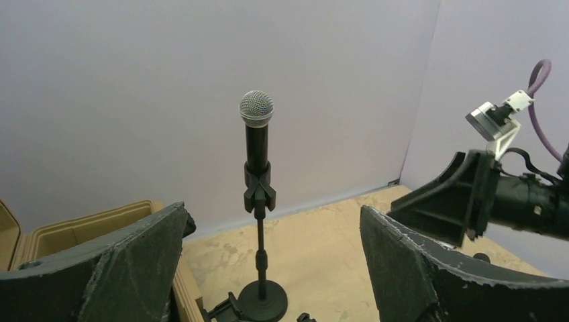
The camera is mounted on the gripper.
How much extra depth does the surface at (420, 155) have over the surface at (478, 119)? roughly 0.73 meters
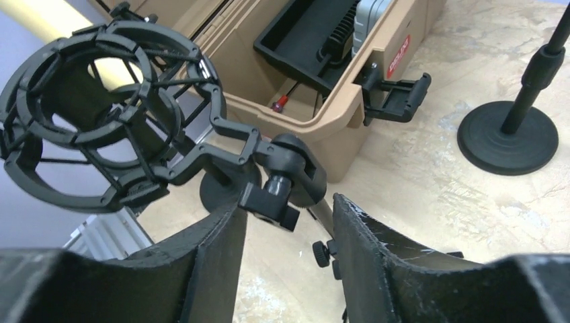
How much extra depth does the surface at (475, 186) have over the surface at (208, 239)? roughly 0.28 meters
